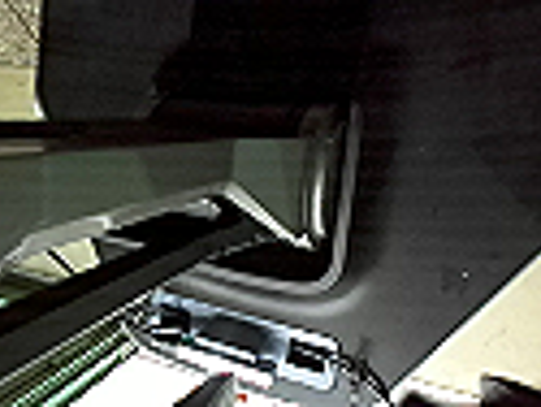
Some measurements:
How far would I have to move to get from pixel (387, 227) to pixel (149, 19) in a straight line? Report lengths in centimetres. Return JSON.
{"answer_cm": 33.6}
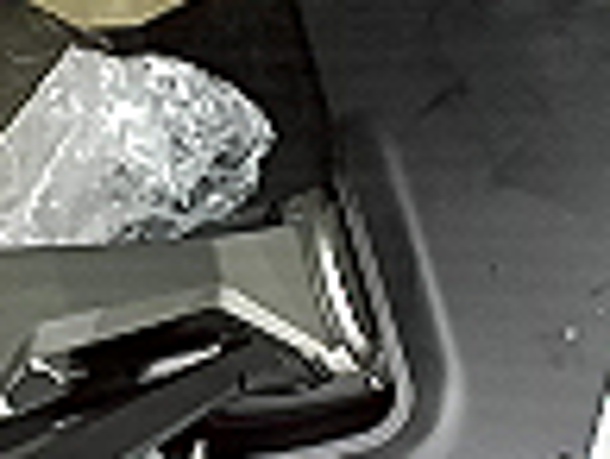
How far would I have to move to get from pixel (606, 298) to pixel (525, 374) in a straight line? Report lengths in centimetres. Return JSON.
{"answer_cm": 6.7}
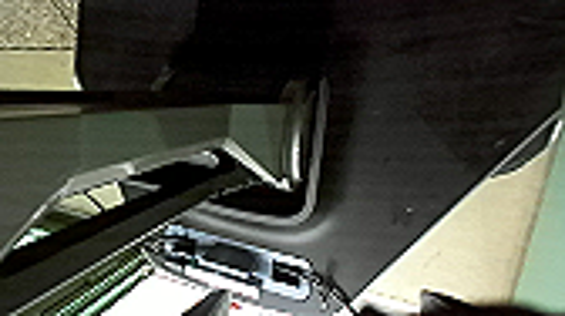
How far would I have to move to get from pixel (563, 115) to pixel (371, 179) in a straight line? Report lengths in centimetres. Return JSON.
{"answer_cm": 18.5}
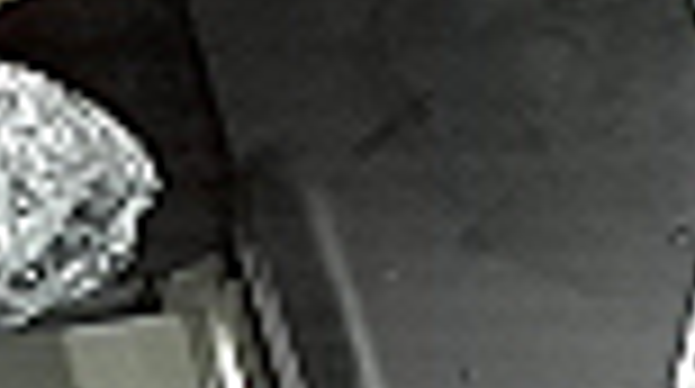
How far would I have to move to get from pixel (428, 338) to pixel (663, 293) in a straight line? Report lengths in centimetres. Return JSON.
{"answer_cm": 9.8}
